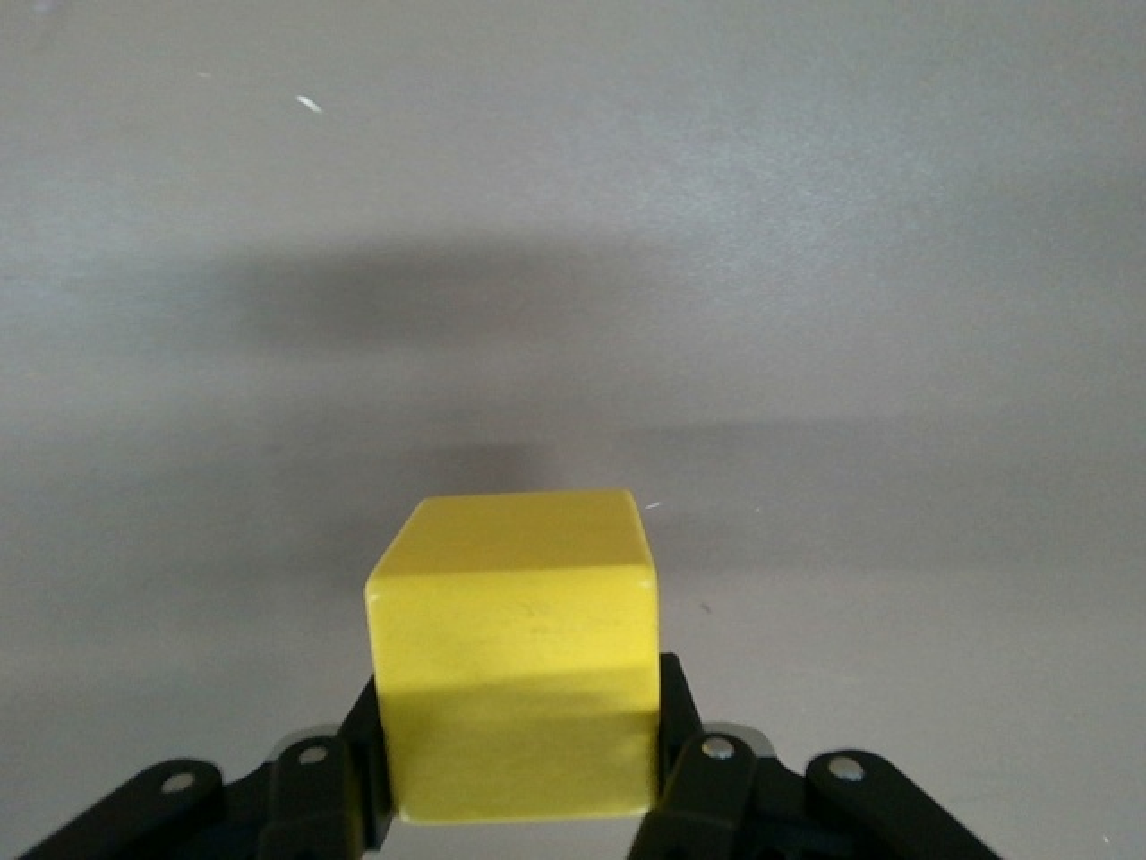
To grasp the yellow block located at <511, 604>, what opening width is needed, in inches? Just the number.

1.9

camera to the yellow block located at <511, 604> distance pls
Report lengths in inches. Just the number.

4.5

